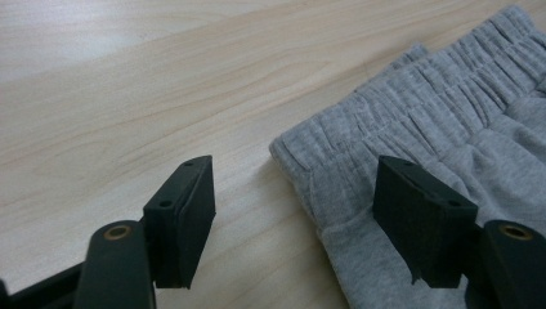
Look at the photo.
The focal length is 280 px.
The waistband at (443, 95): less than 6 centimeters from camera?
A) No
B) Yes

A)

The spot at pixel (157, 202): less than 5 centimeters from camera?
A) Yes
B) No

B)

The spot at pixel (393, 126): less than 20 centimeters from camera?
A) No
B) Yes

B)

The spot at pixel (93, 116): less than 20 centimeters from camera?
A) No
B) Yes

B)

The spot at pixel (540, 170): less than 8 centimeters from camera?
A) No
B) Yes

A)

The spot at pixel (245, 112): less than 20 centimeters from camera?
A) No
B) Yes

B)

